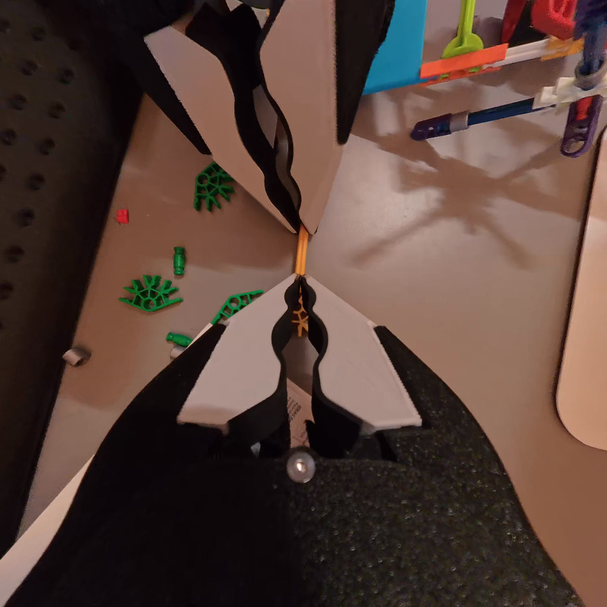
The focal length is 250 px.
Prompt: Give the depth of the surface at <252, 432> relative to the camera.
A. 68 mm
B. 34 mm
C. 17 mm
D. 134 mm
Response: A. 68 mm

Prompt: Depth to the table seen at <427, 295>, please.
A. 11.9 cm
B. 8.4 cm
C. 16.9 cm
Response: C. 16.9 cm

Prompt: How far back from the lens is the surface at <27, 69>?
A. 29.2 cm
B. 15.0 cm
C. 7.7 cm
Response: B. 15.0 cm

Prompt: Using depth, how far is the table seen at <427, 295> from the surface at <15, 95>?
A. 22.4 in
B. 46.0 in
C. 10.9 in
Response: C. 10.9 in

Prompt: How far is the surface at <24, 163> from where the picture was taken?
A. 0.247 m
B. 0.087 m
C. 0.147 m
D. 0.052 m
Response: C. 0.147 m

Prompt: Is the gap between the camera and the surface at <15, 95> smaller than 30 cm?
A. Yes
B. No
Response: A. Yes

